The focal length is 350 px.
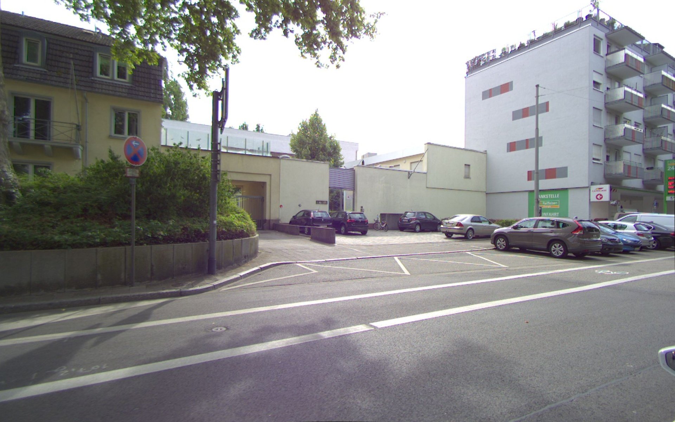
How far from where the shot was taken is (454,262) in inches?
454

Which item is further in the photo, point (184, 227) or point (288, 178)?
point (288, 178)

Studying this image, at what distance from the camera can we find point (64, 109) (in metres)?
18.0

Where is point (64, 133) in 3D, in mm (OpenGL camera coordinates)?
(-14297, 3993, -17964)

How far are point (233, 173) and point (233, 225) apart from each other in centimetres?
1344

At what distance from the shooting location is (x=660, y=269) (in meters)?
10.0

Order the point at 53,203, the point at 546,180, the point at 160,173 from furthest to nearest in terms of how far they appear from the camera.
the point at 546,180 > the point at 160,173 > the point at 53,203

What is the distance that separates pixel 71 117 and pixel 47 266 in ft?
50.7

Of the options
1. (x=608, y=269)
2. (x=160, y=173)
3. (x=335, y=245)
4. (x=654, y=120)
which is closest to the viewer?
(x=160, y=173)

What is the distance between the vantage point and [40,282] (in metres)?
6.54

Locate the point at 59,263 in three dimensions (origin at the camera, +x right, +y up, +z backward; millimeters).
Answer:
(-5400, -933, -6662)

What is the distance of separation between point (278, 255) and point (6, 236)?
6985mm

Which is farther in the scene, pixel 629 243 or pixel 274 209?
pixel 274 209

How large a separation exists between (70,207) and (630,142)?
40.9 meters

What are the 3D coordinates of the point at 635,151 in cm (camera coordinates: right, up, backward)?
(2762, 555, -3238)

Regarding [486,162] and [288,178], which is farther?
[486,162]

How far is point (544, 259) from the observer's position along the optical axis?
12659mm

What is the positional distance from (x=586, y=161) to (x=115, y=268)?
3198cm

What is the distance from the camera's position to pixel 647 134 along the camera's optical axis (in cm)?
3193

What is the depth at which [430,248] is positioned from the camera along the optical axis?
15243mm

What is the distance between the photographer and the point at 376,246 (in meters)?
15.0

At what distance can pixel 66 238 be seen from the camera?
685 cm

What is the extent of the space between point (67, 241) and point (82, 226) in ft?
1.99
